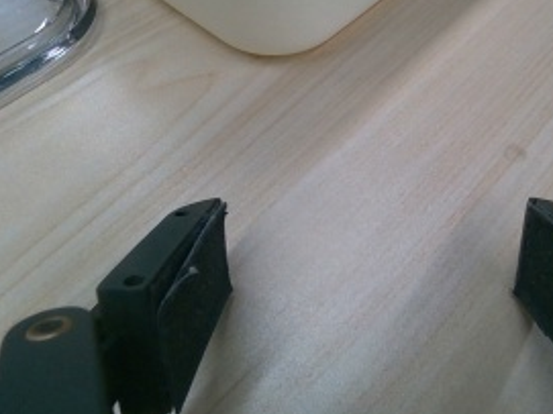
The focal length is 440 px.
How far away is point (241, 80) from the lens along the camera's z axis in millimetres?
143

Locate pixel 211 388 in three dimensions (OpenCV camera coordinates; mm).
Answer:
(-14, 39, 98)

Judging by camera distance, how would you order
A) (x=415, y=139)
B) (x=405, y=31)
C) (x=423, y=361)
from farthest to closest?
(x=405, y=31) > (x=415, y=139) > (x=423, y=361)

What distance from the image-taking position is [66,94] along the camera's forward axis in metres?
0.15

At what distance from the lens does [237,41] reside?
0.14 m

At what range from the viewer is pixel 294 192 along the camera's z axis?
4.71 inches

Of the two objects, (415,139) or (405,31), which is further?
(405,31)

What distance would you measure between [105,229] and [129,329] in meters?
0.06

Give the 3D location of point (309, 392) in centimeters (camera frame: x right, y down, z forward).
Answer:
(0.7, 4.0, 9.4)

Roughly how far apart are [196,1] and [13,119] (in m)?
0.07

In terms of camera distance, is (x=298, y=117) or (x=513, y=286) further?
(x=298, y=117)

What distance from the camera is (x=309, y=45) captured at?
0.14 meters

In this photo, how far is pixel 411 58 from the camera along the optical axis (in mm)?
140

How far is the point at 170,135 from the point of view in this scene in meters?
0.13

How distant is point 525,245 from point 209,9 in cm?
11.2

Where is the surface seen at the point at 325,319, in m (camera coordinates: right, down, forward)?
(0.012, 0.026, 0.102)

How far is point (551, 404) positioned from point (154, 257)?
3.35 inches

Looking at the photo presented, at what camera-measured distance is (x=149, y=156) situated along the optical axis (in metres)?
0.13

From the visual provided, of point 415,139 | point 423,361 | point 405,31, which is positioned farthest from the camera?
point 405,31

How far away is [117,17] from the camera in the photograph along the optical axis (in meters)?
0.16

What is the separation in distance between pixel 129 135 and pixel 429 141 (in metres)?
0.09

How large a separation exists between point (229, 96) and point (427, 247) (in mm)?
76

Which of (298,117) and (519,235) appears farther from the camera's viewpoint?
(298,117)
